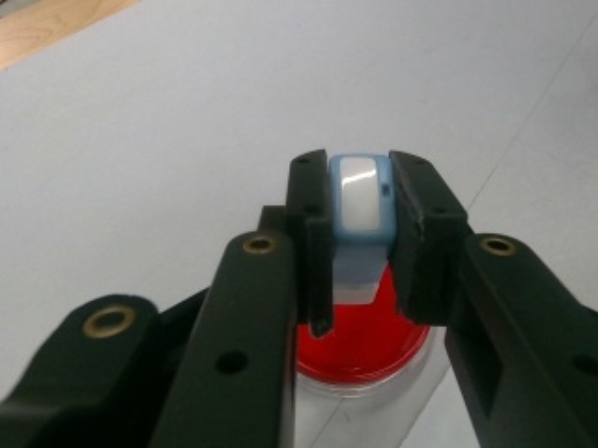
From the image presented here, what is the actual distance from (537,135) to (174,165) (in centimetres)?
22.2

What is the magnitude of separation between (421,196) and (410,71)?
8.86 inches

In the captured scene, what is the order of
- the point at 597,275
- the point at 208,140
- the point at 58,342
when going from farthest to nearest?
the point at 208,140
the point at 597,275
the point at 58,342

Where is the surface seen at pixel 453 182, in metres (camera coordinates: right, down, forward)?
(0.088, -0.024, 0.224)

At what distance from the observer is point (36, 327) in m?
0.18

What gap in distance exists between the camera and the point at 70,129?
25.7 centimetres

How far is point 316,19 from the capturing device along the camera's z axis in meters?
0.32

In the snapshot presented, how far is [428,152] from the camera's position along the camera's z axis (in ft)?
0.78

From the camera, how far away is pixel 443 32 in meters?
0.31

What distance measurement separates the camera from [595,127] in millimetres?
245

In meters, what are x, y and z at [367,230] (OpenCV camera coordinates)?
(0.017, 0.002, 0.098)

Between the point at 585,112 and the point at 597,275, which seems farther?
the point at 585,112

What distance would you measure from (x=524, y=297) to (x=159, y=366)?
2.35 inches

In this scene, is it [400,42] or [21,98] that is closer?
[21,98]

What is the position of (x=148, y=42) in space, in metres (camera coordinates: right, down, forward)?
(-0.112, -0.137, 0.310)

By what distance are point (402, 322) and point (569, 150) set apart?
0.17m

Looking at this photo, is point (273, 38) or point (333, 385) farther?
point (273, 38)

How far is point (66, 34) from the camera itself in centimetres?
34.7

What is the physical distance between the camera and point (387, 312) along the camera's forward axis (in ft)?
0.55

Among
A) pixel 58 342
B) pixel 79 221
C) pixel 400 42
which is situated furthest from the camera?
pixel 400 42

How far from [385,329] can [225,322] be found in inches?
4.55

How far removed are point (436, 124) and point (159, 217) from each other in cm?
17.4

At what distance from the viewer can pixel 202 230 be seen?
0.21 meters
